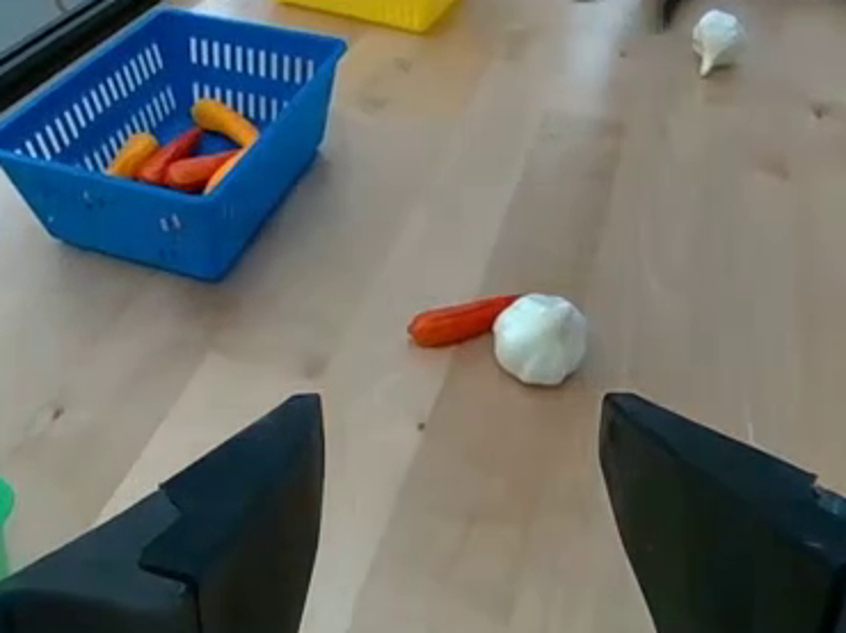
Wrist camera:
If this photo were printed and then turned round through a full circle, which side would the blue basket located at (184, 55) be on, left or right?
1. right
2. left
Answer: 2
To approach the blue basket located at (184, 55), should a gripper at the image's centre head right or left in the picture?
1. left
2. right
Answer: 1
